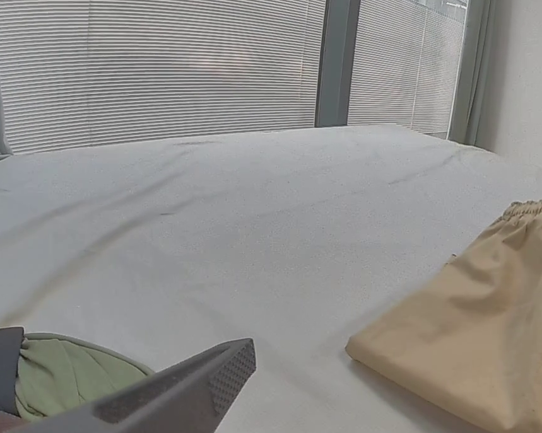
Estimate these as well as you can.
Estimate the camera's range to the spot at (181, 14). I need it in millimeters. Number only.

1090

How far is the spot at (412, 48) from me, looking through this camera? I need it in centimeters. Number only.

153.8

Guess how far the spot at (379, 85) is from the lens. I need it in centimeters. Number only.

154.0

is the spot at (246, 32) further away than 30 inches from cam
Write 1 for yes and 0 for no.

1

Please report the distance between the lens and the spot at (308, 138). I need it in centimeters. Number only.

118.6

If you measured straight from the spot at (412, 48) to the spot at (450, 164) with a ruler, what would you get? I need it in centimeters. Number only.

102.3

